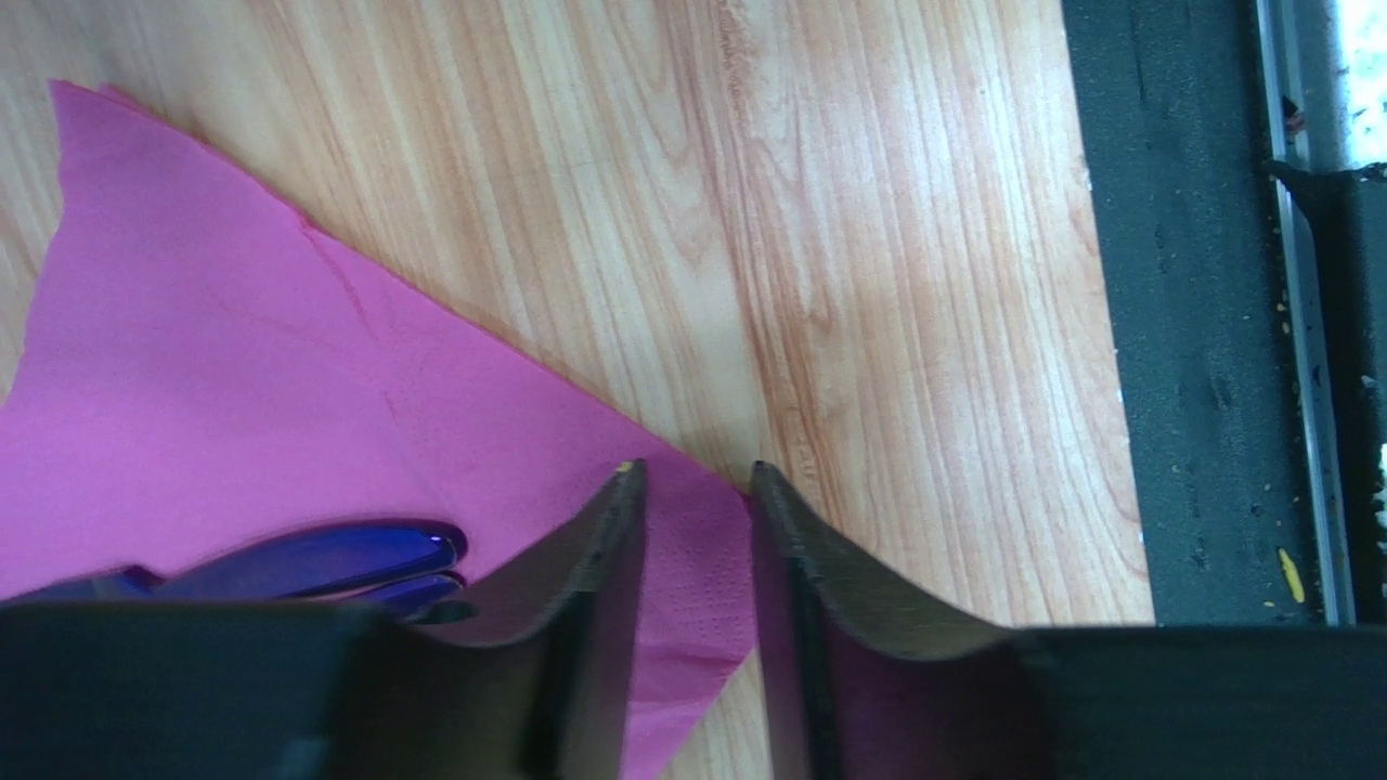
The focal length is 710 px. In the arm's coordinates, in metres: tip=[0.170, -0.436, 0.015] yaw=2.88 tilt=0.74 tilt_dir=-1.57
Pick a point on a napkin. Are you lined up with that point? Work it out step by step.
Napkin: pixel (245, 375)
Going straight down, the gripper lands at: (705, 479)
Offset right in the picture: about -0.116 m
Offset up in the picture: about 0.019 m
Picture right, in the arm's axes = (cos(yaw), sin(yaw)) = (cos(2.88), sin(2.88)) = (-0.966, 0.259)
Picture up, in the arm's axes = (-sin(yaw), cos(yaw)) = (-0.259, -0.966)
Move = offset right * picture right + offset up * picture up = -0.116 * (-0.966, 0.259) + 0.019 * (-0.259, -0.966) = (0.107, -0.048) m
Target = tip + move = (0.170, -0.436) + (0.107, -0.048) = (0.277, -0.484) m
Distance to move = sqrt(0.107^2 + (-0.048)^2) = 0.117 m
Lined up (within 0.02 m)? 0.117 >= 0.02, so no
